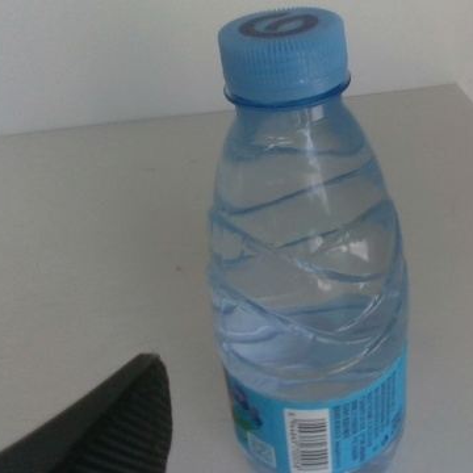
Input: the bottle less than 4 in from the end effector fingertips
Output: yes
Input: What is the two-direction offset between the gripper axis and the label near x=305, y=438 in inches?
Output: left 0.4 in; down 2.2 in
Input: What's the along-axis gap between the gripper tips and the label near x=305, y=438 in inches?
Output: about 2.2 in
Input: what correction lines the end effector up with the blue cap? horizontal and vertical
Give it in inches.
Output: left 0.6 in; up 2.5 in
